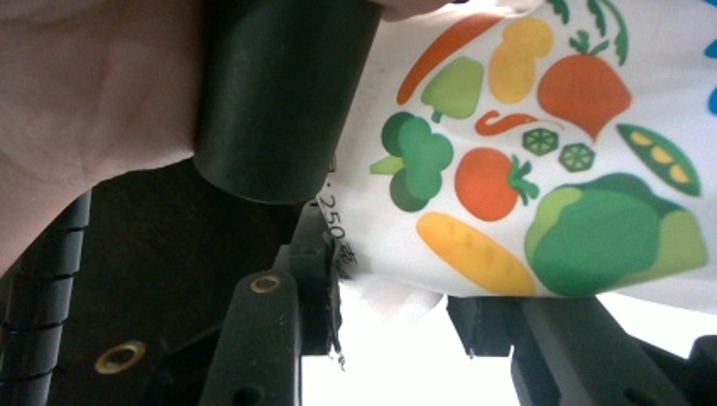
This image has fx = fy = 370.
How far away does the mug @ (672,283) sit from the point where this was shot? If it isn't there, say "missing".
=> missing
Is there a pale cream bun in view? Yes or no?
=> No.
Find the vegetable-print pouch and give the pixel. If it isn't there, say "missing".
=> (541,170)
